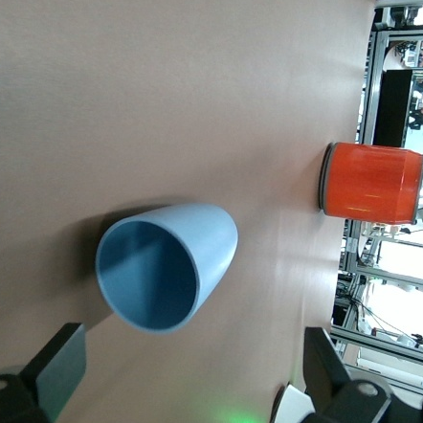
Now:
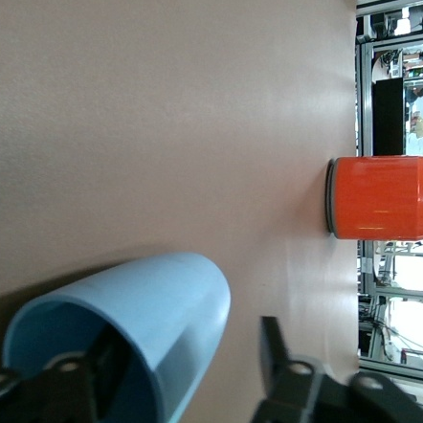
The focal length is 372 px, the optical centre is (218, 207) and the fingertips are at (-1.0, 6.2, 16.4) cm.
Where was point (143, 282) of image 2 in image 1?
[189, 219]
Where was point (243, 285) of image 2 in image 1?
[242, 241]
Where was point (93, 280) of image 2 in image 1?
[159, 212]
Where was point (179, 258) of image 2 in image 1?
[208, 207]
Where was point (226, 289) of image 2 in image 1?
[236, 235]
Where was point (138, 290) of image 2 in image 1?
[186, 223]
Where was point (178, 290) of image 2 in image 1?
[209, 226]
